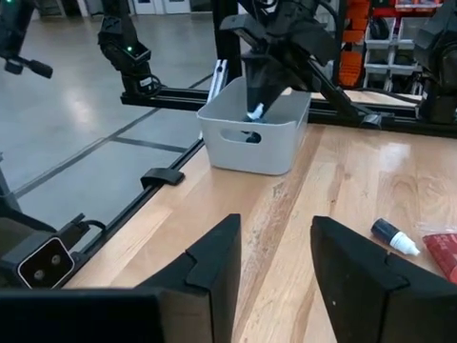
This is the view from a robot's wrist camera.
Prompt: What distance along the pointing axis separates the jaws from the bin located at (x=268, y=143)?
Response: Around 0.291 metres.

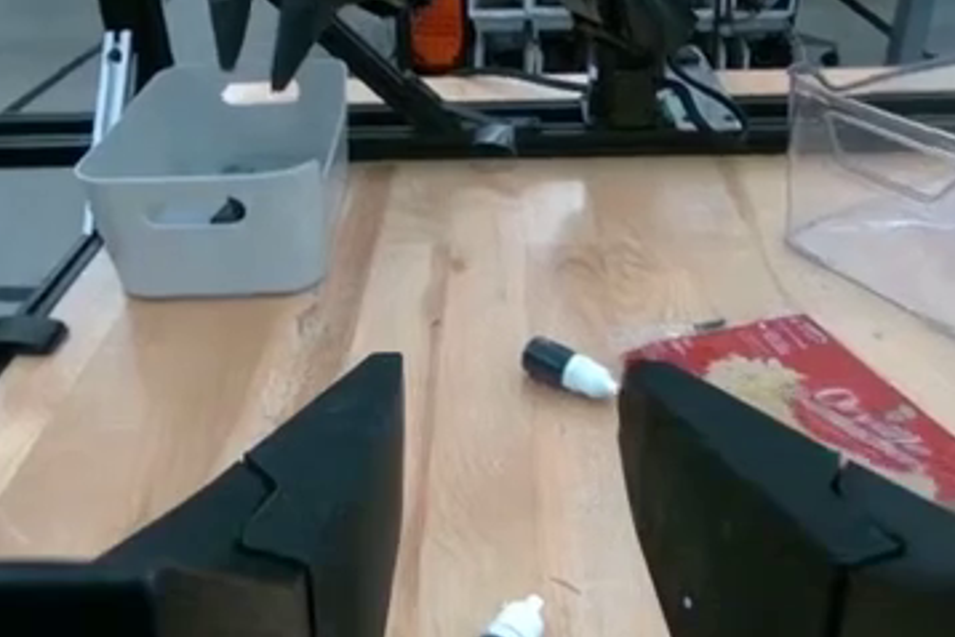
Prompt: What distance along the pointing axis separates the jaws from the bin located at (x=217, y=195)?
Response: Around 0.353 metres.

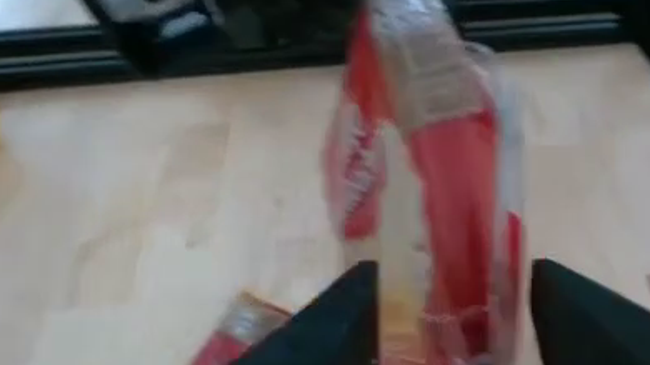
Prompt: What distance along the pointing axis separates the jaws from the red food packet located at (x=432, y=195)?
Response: Around 0.009 metres.

